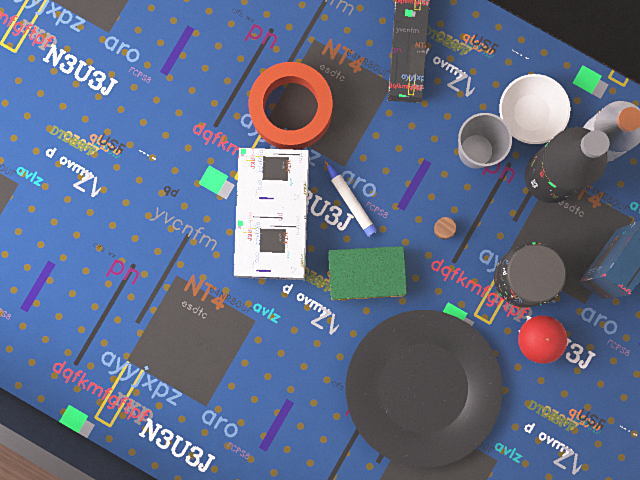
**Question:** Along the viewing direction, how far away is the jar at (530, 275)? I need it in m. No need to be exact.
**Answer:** 1.6m.

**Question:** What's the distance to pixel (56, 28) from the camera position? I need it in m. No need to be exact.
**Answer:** 1.8m.

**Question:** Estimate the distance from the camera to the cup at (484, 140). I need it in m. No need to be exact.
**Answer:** 1.8m.

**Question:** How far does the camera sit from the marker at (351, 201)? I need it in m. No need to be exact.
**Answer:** 1.8m.

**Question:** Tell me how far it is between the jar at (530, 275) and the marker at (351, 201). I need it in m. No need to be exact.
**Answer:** 0.3m.

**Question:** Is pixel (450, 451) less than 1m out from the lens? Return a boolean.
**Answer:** False

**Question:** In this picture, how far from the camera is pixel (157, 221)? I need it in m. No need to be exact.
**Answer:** 1.8m.

